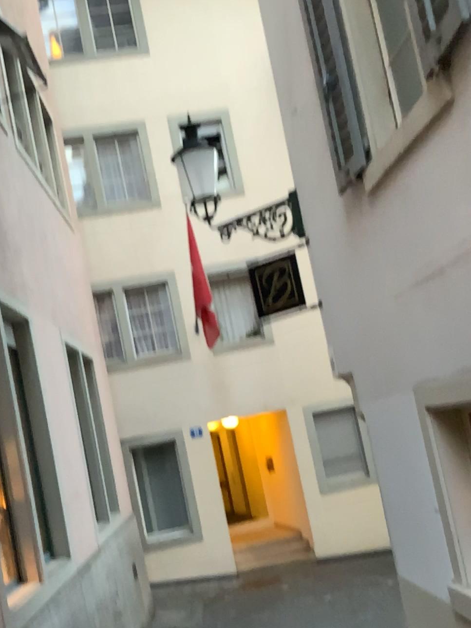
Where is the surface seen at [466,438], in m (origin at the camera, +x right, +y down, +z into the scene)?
(1.30, 0.70, 4.39)

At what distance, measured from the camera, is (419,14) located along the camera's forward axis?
363 cm

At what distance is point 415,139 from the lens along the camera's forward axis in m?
4.03

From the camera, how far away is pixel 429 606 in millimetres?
4807

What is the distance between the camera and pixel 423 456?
467 centimetres

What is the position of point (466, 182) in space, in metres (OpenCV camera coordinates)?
(1.01, -0.57, 3.51)

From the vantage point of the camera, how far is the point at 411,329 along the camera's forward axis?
450cm

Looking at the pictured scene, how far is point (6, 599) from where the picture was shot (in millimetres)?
4567

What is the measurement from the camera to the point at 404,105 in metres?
4.59

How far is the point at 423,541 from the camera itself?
4.88 m

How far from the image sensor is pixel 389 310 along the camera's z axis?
486cm
